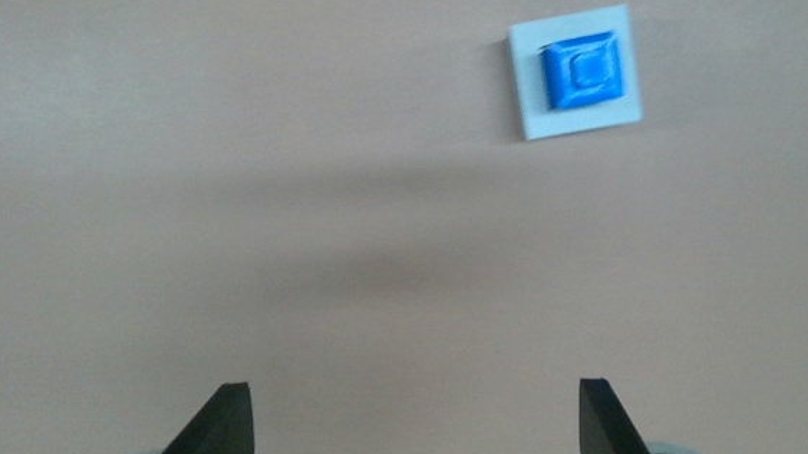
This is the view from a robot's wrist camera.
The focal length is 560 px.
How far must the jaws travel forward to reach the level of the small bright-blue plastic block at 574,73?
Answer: 10.8 in in the pointing direction.
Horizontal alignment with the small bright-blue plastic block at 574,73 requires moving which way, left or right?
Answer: Right, as far as I can tell.
